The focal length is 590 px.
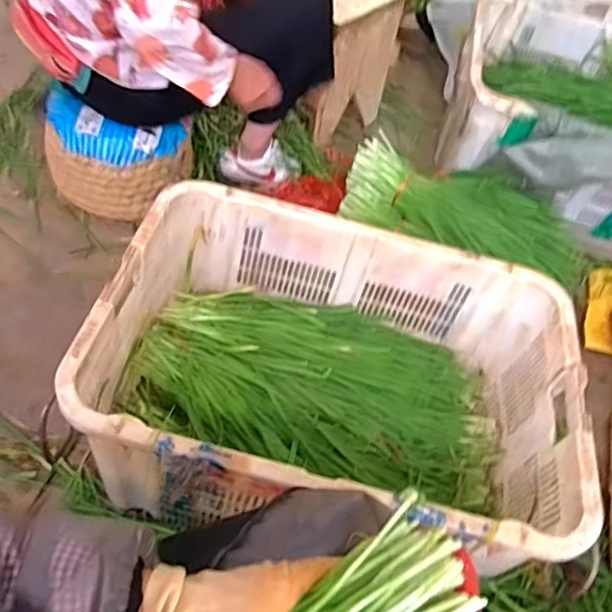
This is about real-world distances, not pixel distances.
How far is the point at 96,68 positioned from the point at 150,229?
35.8 cm

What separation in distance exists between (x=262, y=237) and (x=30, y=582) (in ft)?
2.397

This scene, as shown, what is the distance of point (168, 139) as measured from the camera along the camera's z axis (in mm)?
1214

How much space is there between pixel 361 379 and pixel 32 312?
702 mm

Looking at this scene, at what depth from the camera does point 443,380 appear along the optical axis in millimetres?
1084

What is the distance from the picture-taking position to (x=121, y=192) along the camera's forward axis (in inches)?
49.04

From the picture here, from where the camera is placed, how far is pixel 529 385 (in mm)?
979

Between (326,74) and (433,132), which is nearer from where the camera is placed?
(326,74)

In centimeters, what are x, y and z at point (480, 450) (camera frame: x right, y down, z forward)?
(29.0, 24.1, 98.8)

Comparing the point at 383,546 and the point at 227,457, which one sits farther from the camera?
the point at 227,457

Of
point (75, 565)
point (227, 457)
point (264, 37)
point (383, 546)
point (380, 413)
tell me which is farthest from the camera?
point (264, 37)

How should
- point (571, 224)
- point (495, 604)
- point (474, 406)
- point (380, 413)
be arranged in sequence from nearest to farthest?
point (495, 604) < point (380, 413) < point (474, 406) < point (571, 224)

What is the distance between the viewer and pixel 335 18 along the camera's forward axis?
130.7 cm

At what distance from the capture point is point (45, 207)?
4.314 ft

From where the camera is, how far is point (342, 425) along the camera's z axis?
0.928m

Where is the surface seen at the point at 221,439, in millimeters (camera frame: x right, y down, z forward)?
(-126, 200, 874)

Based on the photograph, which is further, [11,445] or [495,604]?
[11,445]

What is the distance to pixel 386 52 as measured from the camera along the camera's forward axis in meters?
1.566

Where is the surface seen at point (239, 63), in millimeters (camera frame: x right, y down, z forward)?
(-118, -424, 1052)

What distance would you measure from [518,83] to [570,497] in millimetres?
1182

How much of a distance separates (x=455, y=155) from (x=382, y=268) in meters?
0.504

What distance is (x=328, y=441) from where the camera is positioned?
35.66 inches

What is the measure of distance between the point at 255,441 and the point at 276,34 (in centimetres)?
85.5
